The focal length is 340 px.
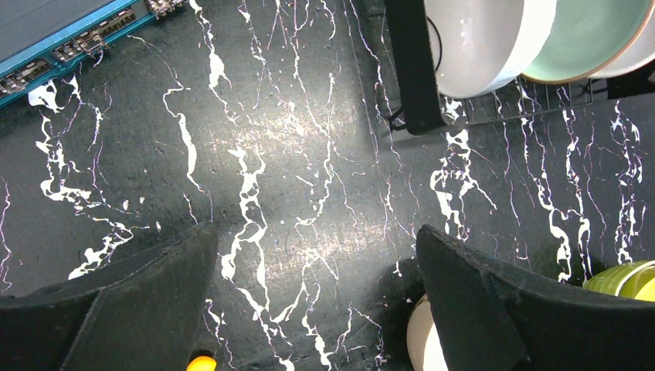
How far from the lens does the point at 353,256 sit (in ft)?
1.023

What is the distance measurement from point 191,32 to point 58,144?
0.130 meters

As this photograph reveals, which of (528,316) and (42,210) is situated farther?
(42,210)

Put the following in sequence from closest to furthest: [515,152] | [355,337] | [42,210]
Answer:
[42,210] < [355,337] < [515,152]

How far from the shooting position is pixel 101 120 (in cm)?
24.7

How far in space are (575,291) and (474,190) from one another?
0.297 m

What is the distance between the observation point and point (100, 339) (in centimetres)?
7.0

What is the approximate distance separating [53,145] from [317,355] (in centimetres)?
27.1

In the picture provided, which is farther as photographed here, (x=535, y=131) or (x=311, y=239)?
(x=535, y=131)

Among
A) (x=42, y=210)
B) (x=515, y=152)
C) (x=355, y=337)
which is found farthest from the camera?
(x=515, y=152)

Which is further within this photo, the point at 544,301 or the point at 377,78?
the point at 377,78

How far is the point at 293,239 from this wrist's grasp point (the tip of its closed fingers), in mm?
149

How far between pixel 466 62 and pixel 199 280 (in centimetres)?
26.2

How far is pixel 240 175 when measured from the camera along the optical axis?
0.280 m

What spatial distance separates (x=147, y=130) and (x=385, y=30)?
0.231m

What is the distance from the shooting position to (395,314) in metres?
0.326

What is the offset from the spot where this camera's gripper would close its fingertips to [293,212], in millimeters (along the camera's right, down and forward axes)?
(-22, 3, 145)

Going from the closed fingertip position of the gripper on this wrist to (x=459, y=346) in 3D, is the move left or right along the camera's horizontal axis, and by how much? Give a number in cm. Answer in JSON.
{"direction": "right", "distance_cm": 4.6}

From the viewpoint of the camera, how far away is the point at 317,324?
302 mm

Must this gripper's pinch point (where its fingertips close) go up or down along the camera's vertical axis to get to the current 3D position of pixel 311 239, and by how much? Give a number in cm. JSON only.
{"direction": "down", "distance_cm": 2.8}

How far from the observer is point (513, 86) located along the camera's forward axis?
36.8 centimetres

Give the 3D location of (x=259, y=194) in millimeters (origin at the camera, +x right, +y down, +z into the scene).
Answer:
(-52, 5, 285)

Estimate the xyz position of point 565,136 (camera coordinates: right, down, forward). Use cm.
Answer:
(29.0, -6.2, 39.3)

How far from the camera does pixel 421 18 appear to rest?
26.2 centimetres

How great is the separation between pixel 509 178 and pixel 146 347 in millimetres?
383

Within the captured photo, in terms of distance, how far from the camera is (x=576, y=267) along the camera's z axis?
40.3 centimetres

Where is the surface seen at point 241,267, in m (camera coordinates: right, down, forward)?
(-0.067, 0.066, 0.281)
